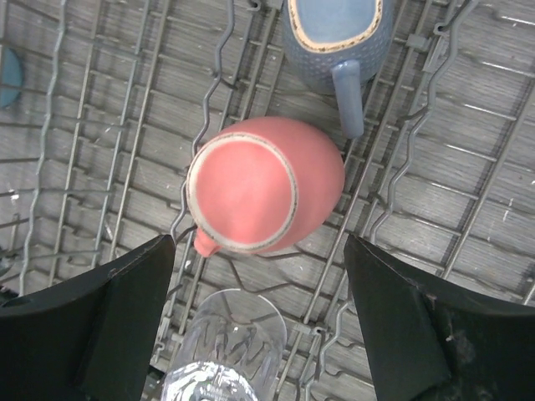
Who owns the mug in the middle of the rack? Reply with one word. Unknown
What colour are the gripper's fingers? Black
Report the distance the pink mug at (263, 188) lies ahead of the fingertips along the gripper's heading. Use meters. 0.020 m
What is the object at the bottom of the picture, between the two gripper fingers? It is a clear drinking glass.
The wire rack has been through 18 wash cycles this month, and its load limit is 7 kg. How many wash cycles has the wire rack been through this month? The wire rack has been through 18 wash cycles this month.
